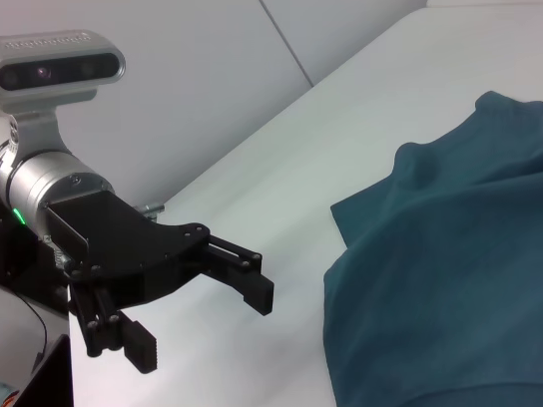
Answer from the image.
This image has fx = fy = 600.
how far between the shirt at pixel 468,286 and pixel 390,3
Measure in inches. 23.0 in
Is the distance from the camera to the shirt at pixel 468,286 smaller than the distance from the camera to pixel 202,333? yes
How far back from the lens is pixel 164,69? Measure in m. 0.768 m
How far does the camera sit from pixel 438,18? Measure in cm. 74.0 cm
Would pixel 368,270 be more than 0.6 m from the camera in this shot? no
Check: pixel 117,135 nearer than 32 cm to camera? no
